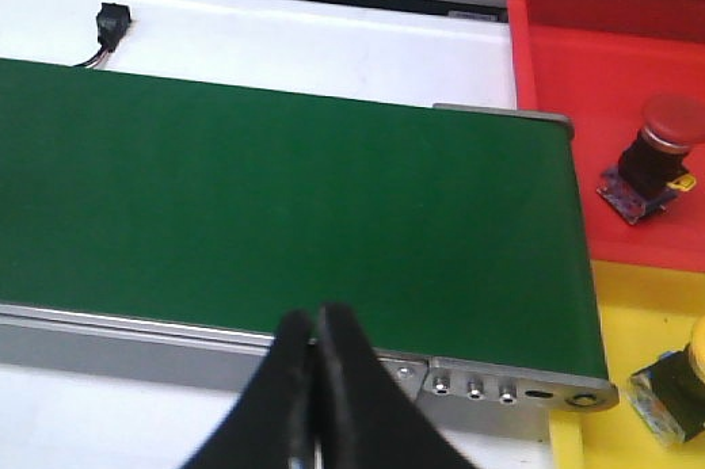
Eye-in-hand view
<question>I'm trying to aim at the yellow tray at x=639, y=465 — tell me the sideways and up/down shift. I need it in millimeters.</question>
<answer>You'd go 155 millimetres to the right and 174 millimetres down.</answer>
<question>My fingers vs the small black connector at x=110, y=21: how far apart, left to right? I need it in millimeters.</question>
<answer>I'd say 154 millimetres to the left.</answer>
<question>How long is a straight line from the fingertips to the red tray at x=587, y=126? I need it in millimeters.</question>
<answer>The red tray at x=587, y=126 is 404 millimetres away.</answer>
<question>how far do the fingers have to go forward to get to the red button at x=652, y=156
I need it in millimeters.</question>
<answer>Approximately 262 millimetres.</answer>
<question>What distance lies between the yellow button at x=694, y=385 and the tips of the gripper? I need it in millimeters.</question>
<answer>Approximately 257 millimetres.</answer>
